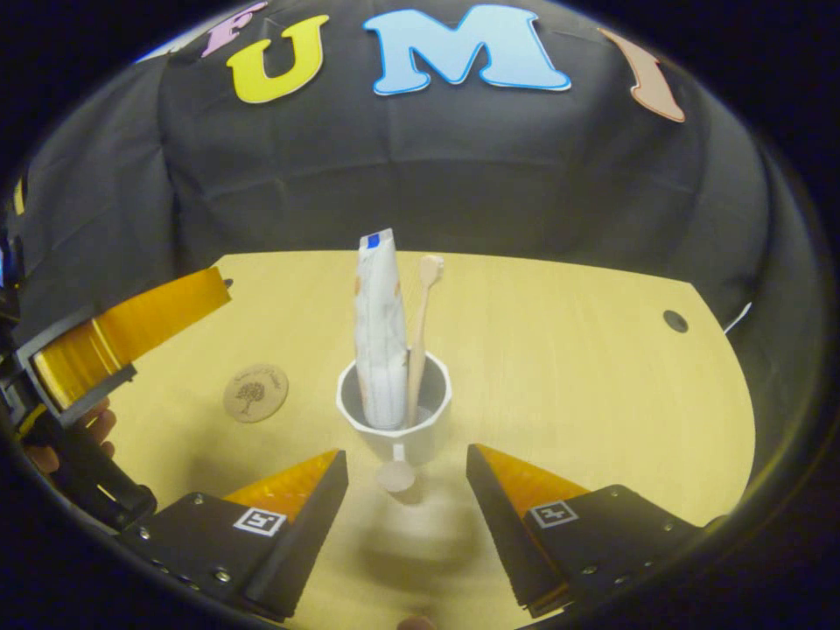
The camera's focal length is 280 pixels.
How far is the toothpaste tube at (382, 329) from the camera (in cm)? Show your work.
Actual size ≈ 3.2 cm
Endpoints: (356, 329), (405, 329)
Size in the image = 405 - 356 = 49 px
Depth = focal length × actual size / size in the image = 280 × 3.2 / 49 = 18.3 cm
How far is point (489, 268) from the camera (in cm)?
47.9
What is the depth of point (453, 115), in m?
0.353
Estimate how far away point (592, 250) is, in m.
0.438
